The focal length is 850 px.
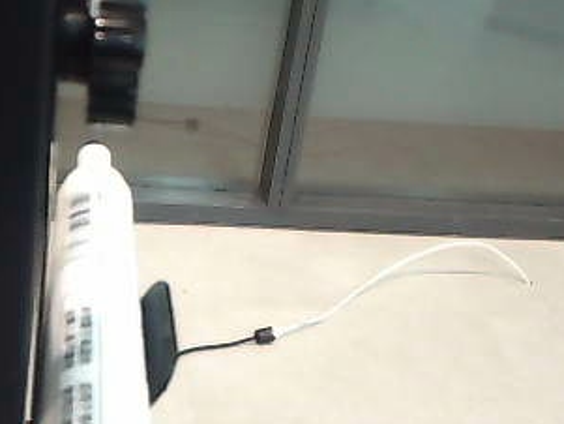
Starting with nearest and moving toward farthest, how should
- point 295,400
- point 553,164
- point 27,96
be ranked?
point 27,96, point 295,400, point 553,164

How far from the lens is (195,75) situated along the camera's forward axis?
5.716 feet

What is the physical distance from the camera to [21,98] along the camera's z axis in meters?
0.09

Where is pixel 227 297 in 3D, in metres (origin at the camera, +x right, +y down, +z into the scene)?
(-0.106, 0.165, 1.668)

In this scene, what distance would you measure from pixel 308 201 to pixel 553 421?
0.68 metres

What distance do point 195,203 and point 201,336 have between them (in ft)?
1.30

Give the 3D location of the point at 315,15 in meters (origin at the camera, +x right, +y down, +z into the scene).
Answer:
(0.068, -0.392, 1.693)

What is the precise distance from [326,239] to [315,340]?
0.37m

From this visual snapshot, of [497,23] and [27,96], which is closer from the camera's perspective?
[27,96]

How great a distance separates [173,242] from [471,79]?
28.85 inches

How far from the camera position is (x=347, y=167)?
1924 mm

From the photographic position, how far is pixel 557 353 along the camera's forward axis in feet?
5.59

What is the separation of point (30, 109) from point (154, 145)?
1.74 metres

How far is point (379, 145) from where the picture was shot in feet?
6.26

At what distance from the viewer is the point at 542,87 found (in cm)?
191.8

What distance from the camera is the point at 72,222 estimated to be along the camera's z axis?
0.477 feet

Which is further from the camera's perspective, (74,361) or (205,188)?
(205,188)

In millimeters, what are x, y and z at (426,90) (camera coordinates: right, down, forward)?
(311, -262, 1860)

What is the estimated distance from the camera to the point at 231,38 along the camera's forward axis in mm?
1715

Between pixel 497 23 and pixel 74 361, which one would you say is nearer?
pixel 74 361

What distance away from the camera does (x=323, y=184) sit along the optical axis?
6.348 ft

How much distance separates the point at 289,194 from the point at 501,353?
0.55 m

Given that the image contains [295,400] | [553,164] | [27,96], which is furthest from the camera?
[553,164]
